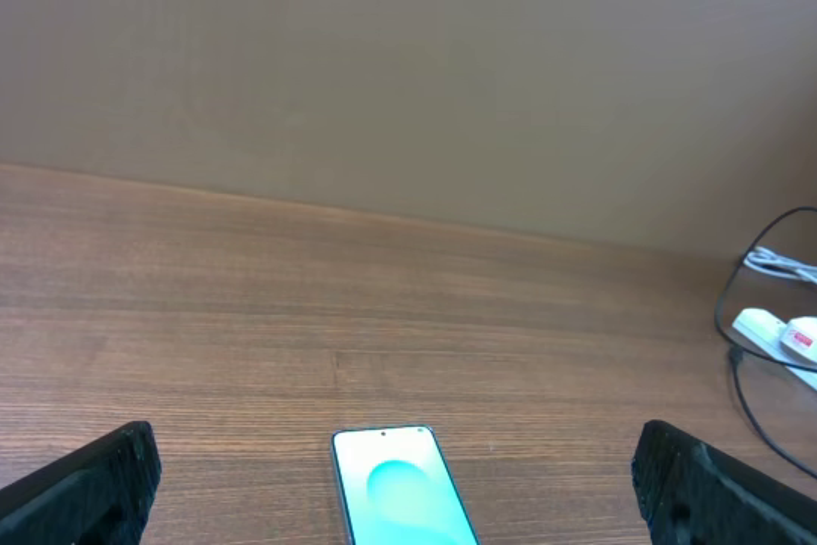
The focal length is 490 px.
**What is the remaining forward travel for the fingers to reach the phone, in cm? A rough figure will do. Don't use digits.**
twelve centimetres

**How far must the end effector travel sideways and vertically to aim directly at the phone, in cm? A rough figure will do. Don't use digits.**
zero centimetres right / seventeen centimetres down

